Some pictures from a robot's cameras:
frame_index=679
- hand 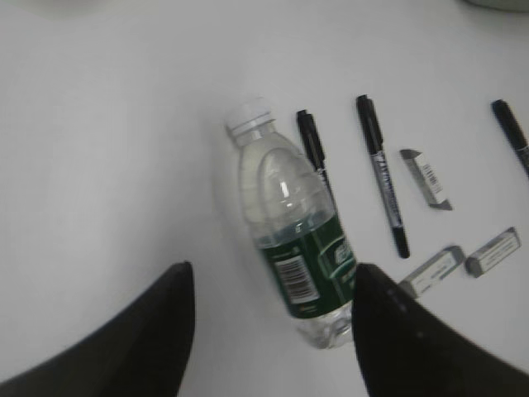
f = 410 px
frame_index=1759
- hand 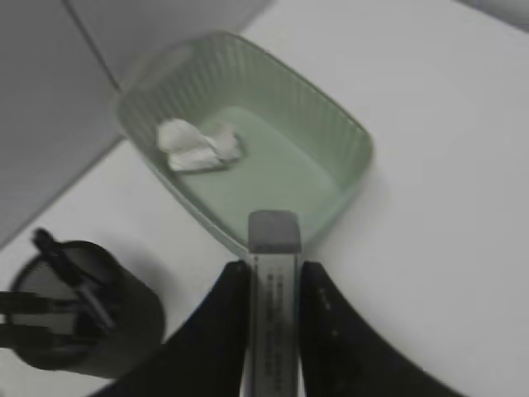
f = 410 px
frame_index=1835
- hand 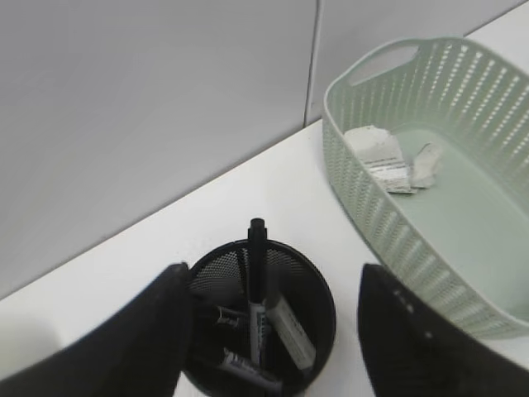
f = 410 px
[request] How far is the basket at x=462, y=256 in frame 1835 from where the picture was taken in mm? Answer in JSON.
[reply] {"value_mm": 320}
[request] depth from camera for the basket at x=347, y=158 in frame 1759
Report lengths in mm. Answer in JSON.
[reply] {"value_mm": 380}
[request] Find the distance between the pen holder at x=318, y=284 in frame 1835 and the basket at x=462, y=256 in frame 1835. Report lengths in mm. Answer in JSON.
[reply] {"value_mm": 167}
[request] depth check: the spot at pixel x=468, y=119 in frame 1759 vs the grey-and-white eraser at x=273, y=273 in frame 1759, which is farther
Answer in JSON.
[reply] {"value": "spot at pixel x=468, y=119 in frame 1759"}
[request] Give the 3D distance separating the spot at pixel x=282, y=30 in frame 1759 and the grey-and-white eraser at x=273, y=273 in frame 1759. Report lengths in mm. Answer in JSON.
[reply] {"value_mm": 454}
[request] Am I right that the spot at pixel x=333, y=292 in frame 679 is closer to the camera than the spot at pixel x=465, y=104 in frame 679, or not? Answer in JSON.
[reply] {"value": true}
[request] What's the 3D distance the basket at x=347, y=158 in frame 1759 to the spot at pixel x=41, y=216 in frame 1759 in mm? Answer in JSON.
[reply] {"value_mm": 306}
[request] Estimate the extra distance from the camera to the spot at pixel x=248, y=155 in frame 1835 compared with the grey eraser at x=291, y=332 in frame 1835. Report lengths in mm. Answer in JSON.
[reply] {"value_mm": 174}
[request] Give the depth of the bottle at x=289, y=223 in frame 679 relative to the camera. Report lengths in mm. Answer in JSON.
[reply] {"value_mm": 266}
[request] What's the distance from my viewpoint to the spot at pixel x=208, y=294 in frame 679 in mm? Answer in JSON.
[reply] {"value_mm": 296}
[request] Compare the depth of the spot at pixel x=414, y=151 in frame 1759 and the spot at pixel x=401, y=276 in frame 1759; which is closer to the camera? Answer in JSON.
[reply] {"value": "spot at pixel x=401, y=276 in frame 1759"}
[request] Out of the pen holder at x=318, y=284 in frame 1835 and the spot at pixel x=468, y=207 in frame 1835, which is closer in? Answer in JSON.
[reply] {"value": "pen holder at x=318, y=284 in frame 1835"}
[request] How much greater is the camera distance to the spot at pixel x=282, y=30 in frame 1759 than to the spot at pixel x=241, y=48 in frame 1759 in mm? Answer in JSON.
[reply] {"value_mm": 117}
